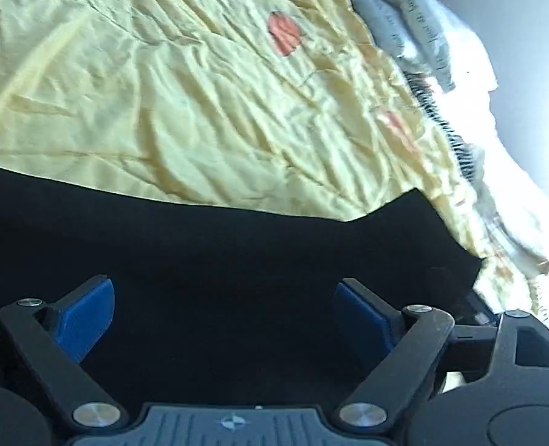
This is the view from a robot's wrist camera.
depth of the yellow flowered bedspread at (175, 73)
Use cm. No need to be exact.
29 cm

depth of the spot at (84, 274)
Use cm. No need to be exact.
18 cm

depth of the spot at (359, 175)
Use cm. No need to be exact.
40 cm

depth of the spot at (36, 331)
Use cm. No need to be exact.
8 cm

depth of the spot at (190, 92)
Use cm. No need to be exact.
30 cm

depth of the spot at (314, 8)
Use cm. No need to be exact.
55 cm

